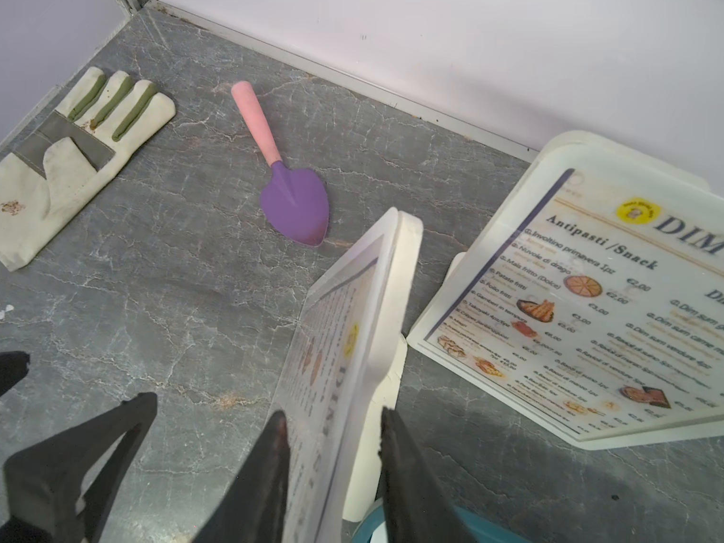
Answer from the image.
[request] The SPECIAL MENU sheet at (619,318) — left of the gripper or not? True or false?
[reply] False.
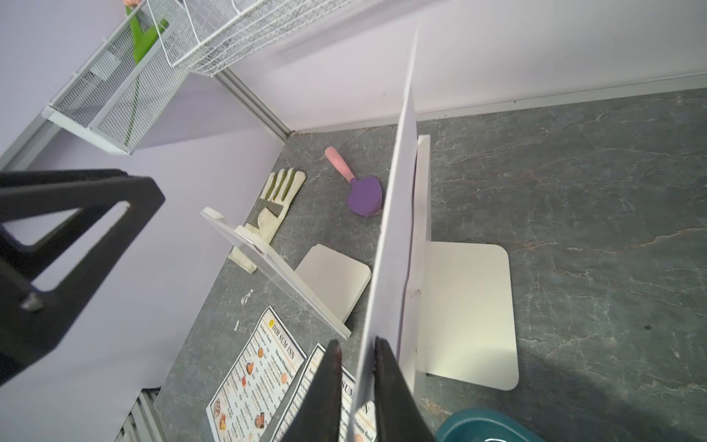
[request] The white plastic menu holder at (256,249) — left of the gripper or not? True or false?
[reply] True.
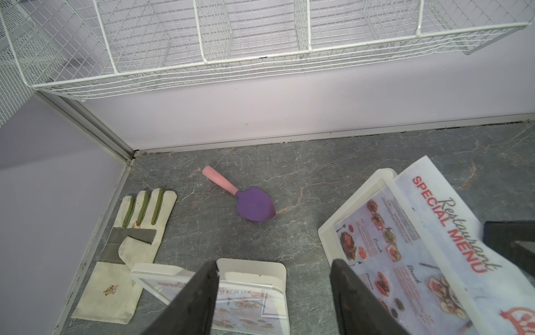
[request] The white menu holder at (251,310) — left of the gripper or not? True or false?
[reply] True.
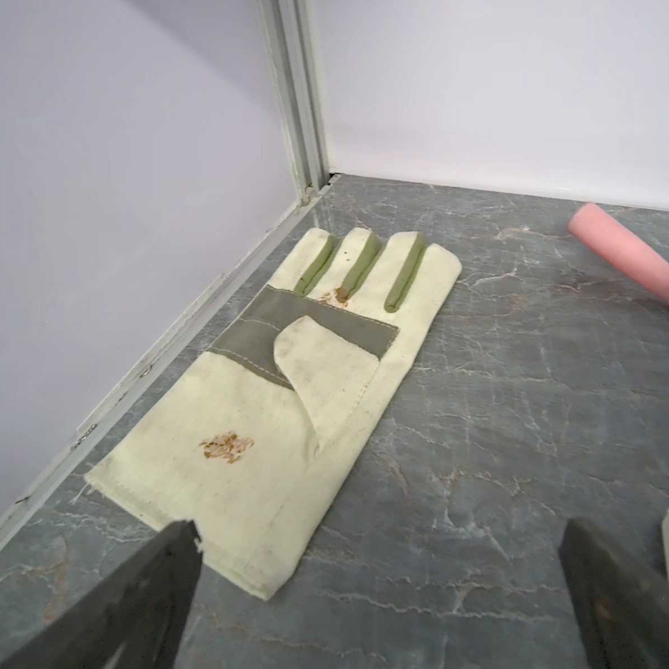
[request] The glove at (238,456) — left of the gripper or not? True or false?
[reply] True.
